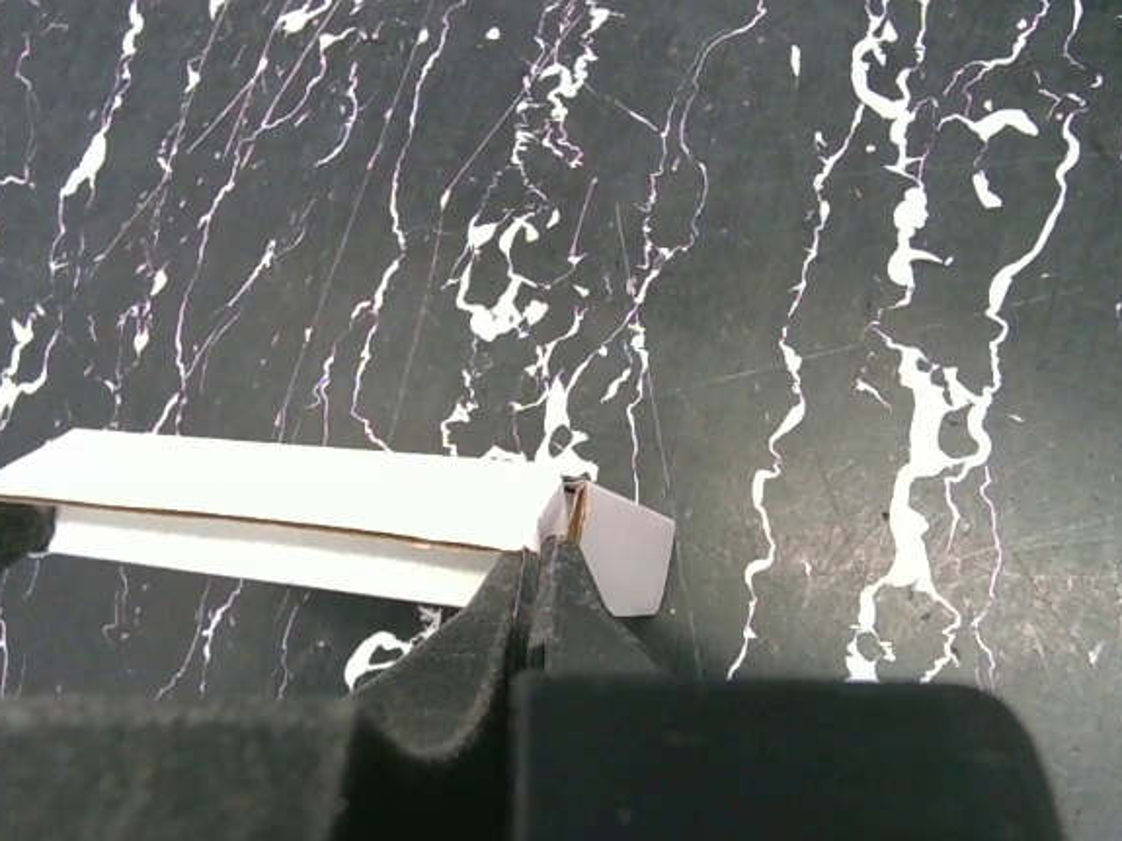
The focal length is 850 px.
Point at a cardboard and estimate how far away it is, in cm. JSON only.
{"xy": [379, 523], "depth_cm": 15.0}
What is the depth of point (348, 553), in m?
0.160
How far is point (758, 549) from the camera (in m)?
0.222
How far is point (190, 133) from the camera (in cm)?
31.2
